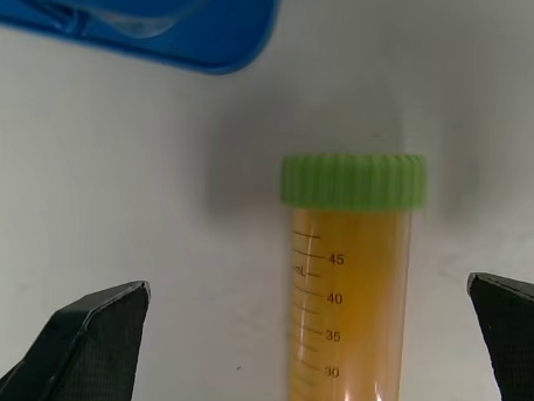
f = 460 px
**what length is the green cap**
0.034 m

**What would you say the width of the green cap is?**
0.012 m

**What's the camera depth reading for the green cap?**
0.101 m

